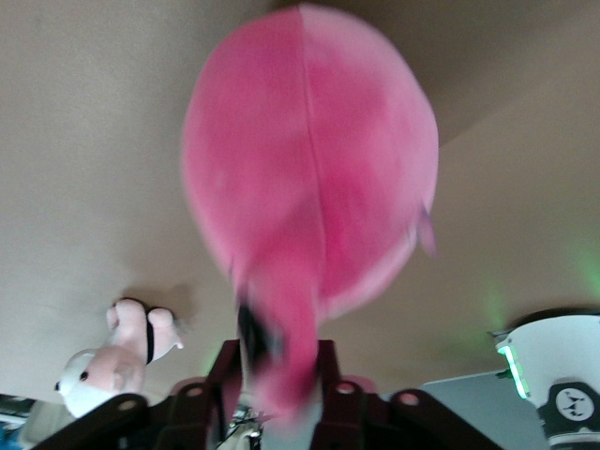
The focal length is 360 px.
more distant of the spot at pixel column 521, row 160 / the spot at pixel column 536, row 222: the spot at pixel column 536, row 222
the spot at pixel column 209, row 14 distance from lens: 9 inches
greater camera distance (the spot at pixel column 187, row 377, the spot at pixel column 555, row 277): the spot at pixel column 187, row 377
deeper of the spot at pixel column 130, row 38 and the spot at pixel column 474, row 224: the spot at pixel column 474, row 224
